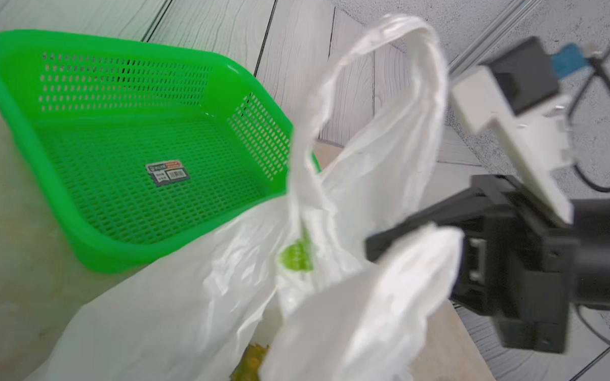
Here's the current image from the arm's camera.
distance from camera to point <246, 117>?
Answer: 55 cm
What's the distance between point <283, 123> and point <591, 22>?
Answer: 66 cm
Judging from the image, how far is point <246, 117> from point <456, 364>?
Answer: 54 cm
Depth of point <273, 175> from the viewer?
Answer: 55 cm
In this picture, how far from the camera is point <591, 22>?
Answer: 70 cm
